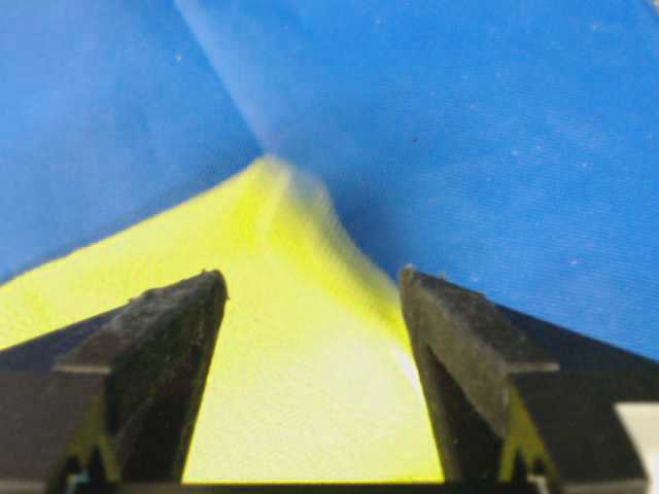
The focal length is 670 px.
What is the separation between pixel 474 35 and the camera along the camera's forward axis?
0.857 feet

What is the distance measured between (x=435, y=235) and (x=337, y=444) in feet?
0.274

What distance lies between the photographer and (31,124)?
0.256 metres

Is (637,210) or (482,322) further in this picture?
(637,210)

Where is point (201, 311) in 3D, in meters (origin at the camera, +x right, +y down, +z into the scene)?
(-0.023, 0.010, 0.125)

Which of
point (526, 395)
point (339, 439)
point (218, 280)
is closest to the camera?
point (526, 395)

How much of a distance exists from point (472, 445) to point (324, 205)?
145mm

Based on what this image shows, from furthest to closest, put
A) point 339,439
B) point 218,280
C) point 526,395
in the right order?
point 339,439 > point 218,280 > point 526,395

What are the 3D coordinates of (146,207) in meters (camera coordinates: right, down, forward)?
(-0.067, -0.019, 0.251)

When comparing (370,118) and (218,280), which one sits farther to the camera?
(370,118)

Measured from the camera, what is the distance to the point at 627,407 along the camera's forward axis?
0.079 m

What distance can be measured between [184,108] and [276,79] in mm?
37

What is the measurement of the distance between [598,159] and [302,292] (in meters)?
0.123

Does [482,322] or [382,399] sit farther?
[382,399]

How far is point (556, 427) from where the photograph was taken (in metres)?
0.078

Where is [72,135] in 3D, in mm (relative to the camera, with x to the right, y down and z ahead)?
(-97, -46, 255)

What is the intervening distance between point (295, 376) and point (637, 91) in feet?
0.556

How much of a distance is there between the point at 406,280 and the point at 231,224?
118mm

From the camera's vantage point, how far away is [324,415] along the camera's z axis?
0.238 metres

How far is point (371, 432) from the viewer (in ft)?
0.779

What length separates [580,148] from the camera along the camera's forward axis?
0.830 feet

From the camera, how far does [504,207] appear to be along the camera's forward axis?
24.9 cm

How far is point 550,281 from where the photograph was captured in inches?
9.62
